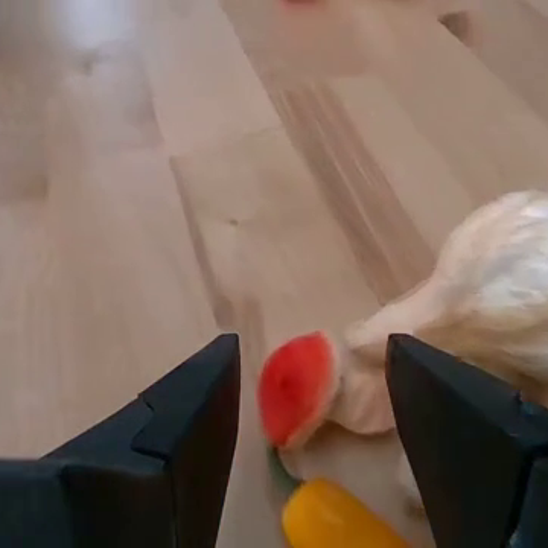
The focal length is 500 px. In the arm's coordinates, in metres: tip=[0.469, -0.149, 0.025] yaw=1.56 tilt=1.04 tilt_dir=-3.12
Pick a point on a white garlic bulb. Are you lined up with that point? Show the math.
White garlic bulb: pixel (536, 289)
Where the gripper would land if it went straight down: (315, 372)
Error right in the picture ≈ 0.046 m
Error up in the picture ≈ 0.007 m
Picture right, in the arm's axes = (cos(yaw), sin(yaw)) = (cos(1.56), sin(1.56)) = (0.011, 1.000)
Picture up, in the arm's axes = (-sin(yaw), cos(yaw)) = (-1.000, 0.011)
Move = error right * picture right + error up * picture up = 0.046 * (0.011, 1.000) + 0.007 * (-1.000, 0.011) = (-0.006, 0.046) m
Target = tip + move = (0.469, -0.149) + (-0.006, 0.046) = (0.463, -0.103) m
Length of the move = sqrt((-0.006)^2 + 0.046^2) = 0.046 m
Lined up (within 0.02 m)? 0.046 >= 0.02, so no
